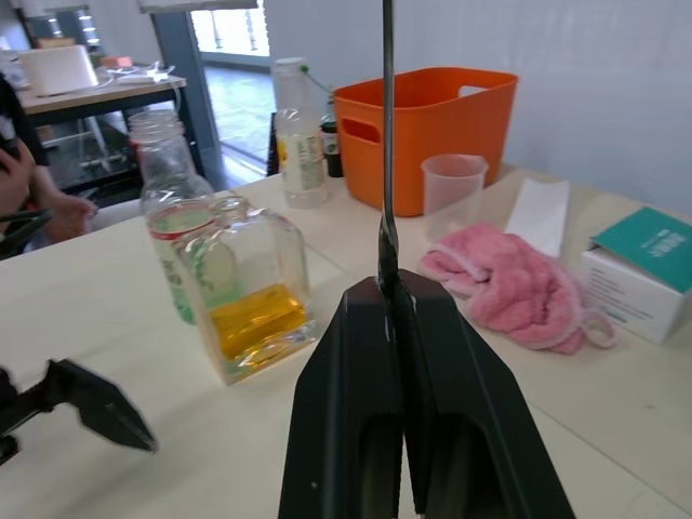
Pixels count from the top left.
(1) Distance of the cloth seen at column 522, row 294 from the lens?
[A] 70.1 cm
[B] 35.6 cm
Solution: B
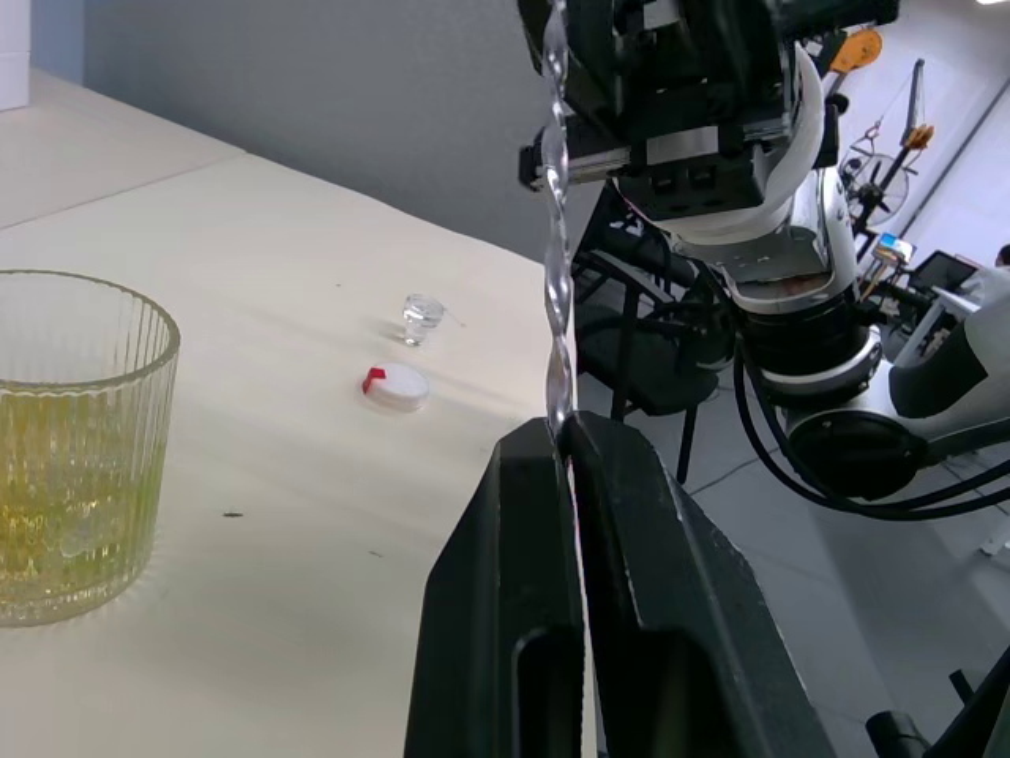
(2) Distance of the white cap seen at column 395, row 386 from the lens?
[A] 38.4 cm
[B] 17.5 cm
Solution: A
